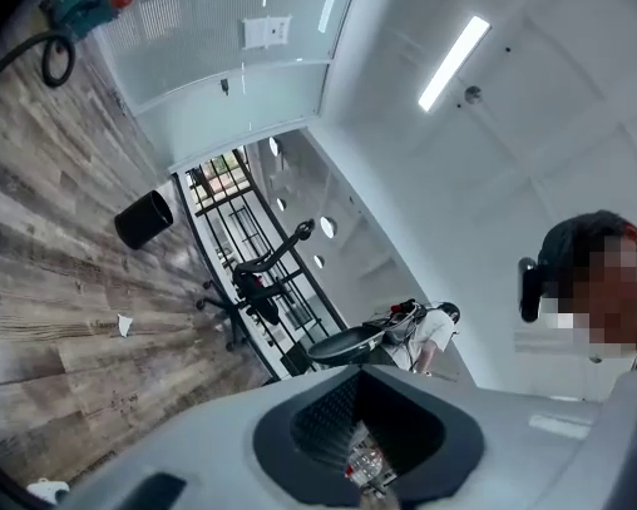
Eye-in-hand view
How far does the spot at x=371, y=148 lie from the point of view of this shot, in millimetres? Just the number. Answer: 2966
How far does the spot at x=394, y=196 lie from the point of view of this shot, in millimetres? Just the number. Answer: 2743
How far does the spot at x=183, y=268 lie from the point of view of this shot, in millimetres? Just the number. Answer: 1413
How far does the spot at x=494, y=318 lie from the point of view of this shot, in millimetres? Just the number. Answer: 2363
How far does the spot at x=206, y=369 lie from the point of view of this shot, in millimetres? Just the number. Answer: 926
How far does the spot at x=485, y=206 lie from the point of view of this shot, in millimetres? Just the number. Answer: 2256
